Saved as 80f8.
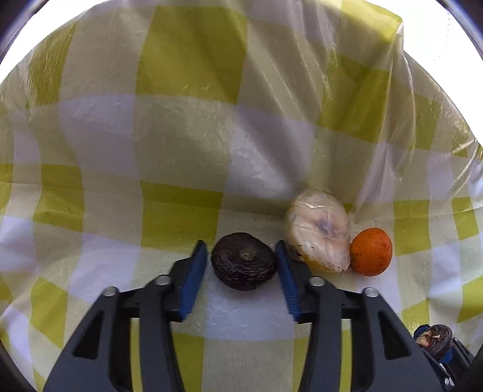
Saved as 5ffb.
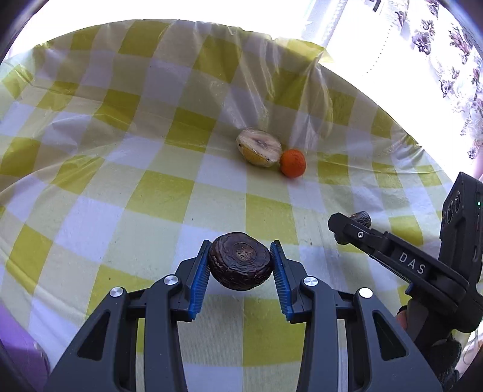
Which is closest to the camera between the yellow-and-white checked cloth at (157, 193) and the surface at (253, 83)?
yellow-and-white checked cloth at (157, 193)
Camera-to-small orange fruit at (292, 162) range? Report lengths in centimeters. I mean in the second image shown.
24
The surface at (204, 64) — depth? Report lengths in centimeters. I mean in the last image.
18
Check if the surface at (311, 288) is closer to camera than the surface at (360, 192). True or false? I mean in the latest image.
True
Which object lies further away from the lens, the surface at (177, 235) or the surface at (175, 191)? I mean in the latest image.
surface at (175, 191)
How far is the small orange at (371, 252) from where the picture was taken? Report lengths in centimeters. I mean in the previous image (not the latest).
11
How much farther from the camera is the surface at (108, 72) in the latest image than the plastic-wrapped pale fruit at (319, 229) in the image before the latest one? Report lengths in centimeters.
4
